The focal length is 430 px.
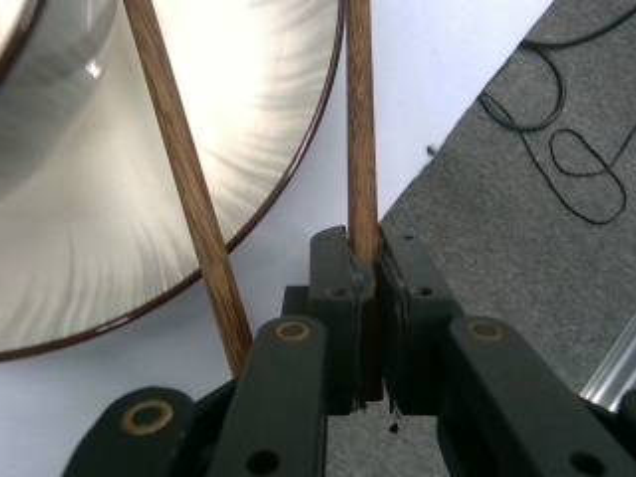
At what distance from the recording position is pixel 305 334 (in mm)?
70

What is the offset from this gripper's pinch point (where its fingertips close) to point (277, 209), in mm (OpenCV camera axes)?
(-24, -16, 27)

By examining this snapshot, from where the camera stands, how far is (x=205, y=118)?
12.9 centimetres

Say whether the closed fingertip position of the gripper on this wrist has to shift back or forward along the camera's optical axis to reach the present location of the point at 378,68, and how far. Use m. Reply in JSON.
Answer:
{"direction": "forward", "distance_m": 0.036}

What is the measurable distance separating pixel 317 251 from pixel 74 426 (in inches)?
3.78

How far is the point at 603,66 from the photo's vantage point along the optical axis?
0.896 meters

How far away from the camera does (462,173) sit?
84.8 centimetres

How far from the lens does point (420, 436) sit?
827 millimetres

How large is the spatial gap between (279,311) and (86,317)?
0.055 meters

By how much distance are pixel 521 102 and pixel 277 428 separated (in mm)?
967

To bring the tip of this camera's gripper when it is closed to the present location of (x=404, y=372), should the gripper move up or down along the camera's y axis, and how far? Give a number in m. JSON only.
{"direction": "down", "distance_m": 0.018}

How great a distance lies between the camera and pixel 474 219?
0.850 m

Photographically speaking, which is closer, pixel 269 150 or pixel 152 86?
pixel 152 86

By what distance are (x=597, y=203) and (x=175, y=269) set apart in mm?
997

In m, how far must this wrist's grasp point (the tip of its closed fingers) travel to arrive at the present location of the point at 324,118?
0.055

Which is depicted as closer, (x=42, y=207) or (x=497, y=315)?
(x=42, y=207)

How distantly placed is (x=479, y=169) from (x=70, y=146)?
836 mm

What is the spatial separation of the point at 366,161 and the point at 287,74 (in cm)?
4.7

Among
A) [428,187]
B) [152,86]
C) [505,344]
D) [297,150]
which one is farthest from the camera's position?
[428,187]

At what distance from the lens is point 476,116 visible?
2.804 feet

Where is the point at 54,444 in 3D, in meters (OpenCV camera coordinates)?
(-0.078, 0.061, 0.128)

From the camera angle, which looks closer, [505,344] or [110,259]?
[505,344]

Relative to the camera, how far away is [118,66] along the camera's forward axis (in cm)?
12.5

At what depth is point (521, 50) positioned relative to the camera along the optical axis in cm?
87.0

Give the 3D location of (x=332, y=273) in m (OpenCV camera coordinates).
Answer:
(0.003, 0.007, 0.085)

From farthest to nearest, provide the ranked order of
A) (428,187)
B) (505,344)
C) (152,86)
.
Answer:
(428,187) → (152,86) → (505,344)

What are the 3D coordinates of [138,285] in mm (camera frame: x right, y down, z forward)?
(-47, 12, 113)
